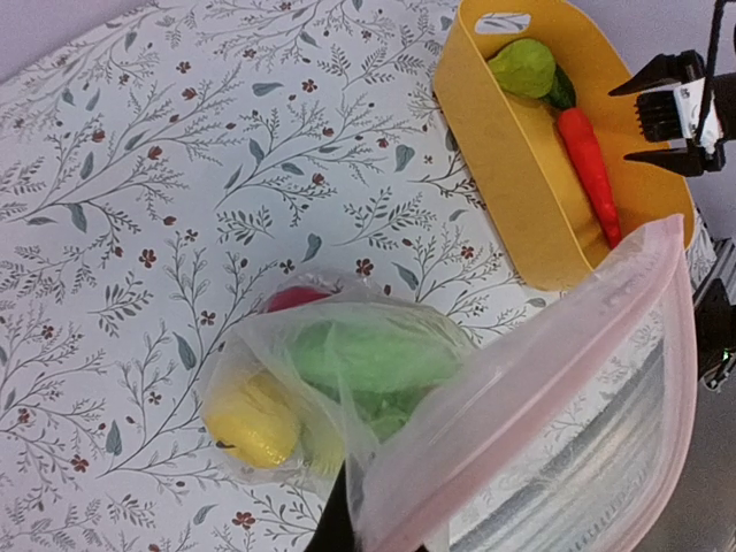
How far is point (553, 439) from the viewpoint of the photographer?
35.7cm

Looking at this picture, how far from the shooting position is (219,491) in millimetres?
290

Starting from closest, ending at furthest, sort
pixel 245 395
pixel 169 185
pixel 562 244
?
pixel 245 395 → pixel 562 244 → pixel 169 185

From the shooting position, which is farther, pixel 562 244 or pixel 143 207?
pixel 143 207

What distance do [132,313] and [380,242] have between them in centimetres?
23.5

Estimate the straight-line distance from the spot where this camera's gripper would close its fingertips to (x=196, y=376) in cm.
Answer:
25.9

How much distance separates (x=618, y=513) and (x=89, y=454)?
59.0cm

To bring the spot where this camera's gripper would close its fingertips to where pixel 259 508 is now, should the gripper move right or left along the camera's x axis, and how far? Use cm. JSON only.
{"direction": "left", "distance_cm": 9.3}

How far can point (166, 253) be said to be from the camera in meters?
0.32

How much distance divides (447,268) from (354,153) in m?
0.14

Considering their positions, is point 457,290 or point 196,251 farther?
point 457,290

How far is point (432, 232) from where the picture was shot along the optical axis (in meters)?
0.37

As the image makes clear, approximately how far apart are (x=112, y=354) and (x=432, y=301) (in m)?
0.30

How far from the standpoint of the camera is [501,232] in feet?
1.21

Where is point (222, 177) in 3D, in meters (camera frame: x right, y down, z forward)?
(-0.132, -0.087, 0.342)

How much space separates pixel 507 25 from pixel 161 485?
0.58m

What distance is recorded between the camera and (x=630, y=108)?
35.4 centimetres

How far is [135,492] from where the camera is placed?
0.895ft

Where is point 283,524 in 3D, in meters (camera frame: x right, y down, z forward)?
(-0.072, 0.226, 0.294)

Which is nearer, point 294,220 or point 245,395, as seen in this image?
point 245,395

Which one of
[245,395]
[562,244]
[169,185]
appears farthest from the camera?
[169,185]

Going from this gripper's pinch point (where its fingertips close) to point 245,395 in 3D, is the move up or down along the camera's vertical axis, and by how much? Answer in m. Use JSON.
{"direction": "down", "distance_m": 0.030}

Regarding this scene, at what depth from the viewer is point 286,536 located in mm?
292

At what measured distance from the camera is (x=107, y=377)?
0.947 feet

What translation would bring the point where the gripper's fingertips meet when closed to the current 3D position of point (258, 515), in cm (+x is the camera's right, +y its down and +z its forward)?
(-9.4, 16.4, 19.8)

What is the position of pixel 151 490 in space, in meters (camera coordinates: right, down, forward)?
(-0.190, 0.195, 0.277)

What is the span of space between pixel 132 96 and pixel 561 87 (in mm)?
492
